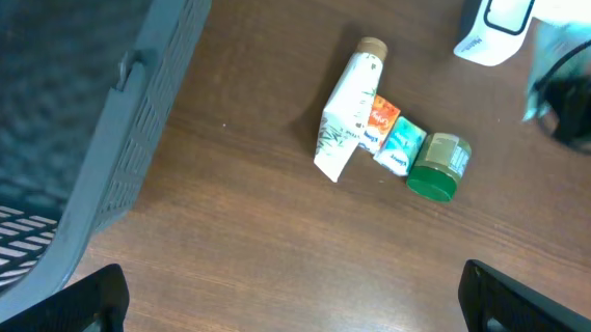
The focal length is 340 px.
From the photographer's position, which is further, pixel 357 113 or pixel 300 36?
pixel 300 36

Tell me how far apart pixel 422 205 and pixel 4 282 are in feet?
1.607

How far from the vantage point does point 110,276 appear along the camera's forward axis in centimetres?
8.9

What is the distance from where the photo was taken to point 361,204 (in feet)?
1.638

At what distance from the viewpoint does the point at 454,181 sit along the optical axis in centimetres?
46.2

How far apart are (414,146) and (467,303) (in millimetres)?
431

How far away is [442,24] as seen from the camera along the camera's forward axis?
571mm

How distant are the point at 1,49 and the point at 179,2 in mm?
340

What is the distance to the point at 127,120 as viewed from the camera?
212 millimetres

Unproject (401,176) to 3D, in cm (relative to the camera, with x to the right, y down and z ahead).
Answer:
(16.2, 1.7, 51.8)

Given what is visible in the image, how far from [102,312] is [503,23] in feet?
2.037

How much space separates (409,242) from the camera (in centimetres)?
50.7

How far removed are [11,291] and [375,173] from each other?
43.0cm

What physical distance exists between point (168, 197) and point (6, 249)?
0.593ft

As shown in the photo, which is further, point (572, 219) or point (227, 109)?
point (572, 219)

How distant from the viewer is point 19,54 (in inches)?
16.47

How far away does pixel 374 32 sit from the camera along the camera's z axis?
1.774ft

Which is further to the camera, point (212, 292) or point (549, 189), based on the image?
point (549, 189)

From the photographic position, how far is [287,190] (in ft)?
1.570

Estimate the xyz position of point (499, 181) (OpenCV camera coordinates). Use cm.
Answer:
(33.7, 2.5, 55.4)

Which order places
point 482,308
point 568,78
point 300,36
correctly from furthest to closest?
point 300,36, point 568,78, point 482,308

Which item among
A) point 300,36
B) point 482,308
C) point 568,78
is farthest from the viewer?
point 300,36

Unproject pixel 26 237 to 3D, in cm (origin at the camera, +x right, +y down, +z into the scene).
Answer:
(-25.9, 6.8, 32.2)
